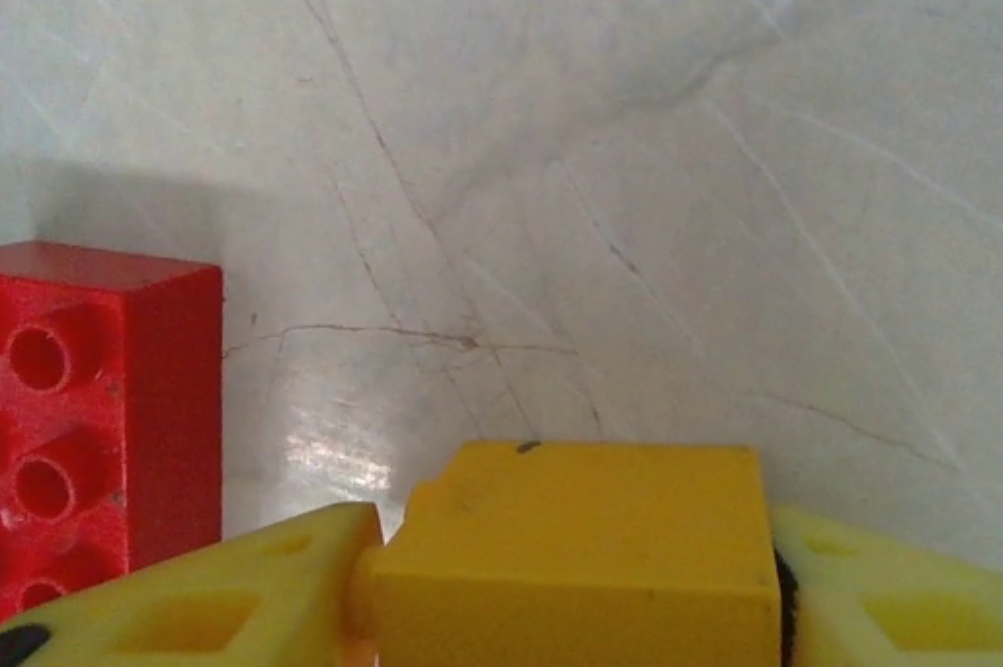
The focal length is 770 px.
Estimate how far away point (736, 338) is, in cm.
9.5
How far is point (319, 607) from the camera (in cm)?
7.1
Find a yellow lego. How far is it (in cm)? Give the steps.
Pixel: (584, 584)
Opposite edges: (371, 582), (777, 582)
Size in pixels = 777 - 371 = 406 px
Actual size ≈ 3.6 cm
Depth = focal length * actual size / size in pixels = 770 * 3.6 / 406 = 6.8 cm
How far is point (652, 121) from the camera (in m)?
0.09
